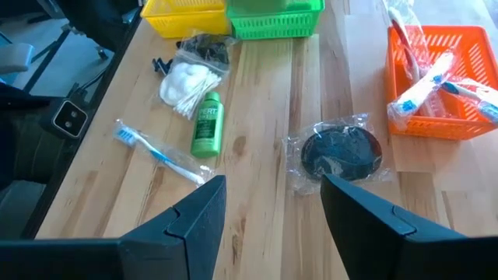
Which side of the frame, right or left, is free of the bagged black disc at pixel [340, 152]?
left
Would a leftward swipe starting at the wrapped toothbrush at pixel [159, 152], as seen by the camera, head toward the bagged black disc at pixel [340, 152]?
no
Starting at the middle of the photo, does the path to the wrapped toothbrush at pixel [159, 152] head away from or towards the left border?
towards
